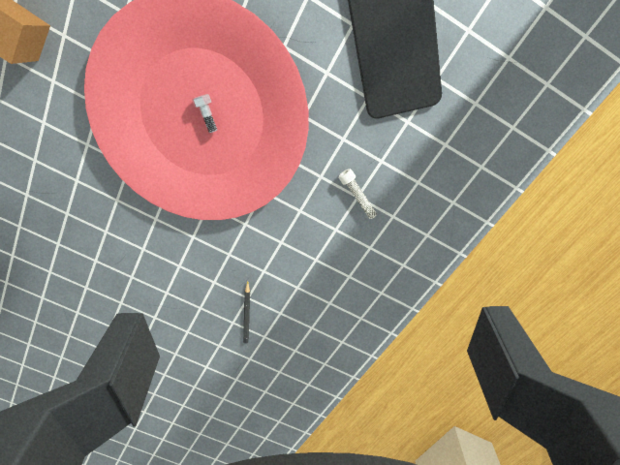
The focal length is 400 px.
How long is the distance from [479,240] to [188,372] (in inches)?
16.79

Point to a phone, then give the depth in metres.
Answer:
(396, 54), 0.359 metres

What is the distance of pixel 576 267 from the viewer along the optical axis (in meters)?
1.354

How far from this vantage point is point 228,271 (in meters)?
0.484

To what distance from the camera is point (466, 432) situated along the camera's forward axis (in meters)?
1.738

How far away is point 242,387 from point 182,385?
0.289 feet

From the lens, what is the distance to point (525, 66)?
36.6cm

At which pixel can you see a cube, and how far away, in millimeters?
(20, 33), 339 millimeters

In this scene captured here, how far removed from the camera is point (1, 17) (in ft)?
1.097

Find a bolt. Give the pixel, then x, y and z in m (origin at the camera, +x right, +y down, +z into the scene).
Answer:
(205,111), at (-0.100, -0.116, 0.382)

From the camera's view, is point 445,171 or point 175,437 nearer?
point 445,171

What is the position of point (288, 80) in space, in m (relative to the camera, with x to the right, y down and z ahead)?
(-0.020, -0.140, 0.366)

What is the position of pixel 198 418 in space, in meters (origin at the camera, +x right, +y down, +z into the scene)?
(-0.171, 0.286, 0.609)

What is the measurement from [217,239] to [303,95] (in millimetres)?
195

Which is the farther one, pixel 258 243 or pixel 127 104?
pixel 258 243

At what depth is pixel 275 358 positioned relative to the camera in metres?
0.545

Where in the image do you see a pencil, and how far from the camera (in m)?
(246, 314), 0.504 m

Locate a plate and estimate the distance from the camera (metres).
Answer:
(165, 121), 0.401 metres

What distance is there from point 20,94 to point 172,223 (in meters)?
0.193

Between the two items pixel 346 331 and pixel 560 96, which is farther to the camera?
pixel 346 331

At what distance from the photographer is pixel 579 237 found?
1.302 metres

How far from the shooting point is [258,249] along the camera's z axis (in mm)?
468
